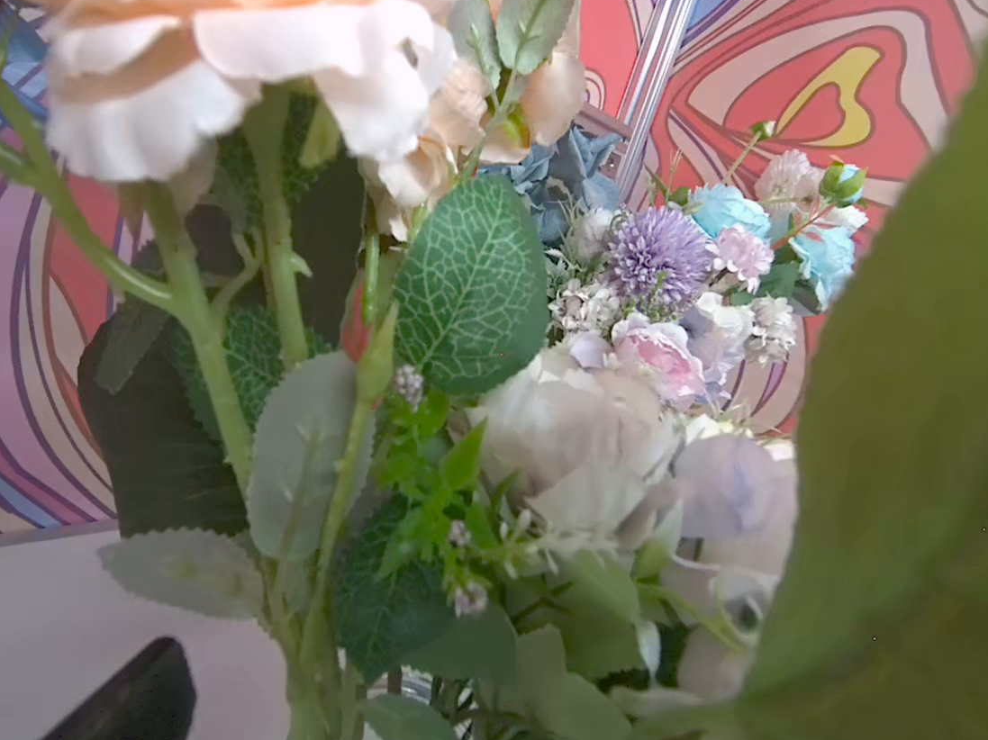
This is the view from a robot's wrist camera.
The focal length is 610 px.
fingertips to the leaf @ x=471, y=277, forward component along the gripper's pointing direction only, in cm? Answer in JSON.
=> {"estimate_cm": 5.1}
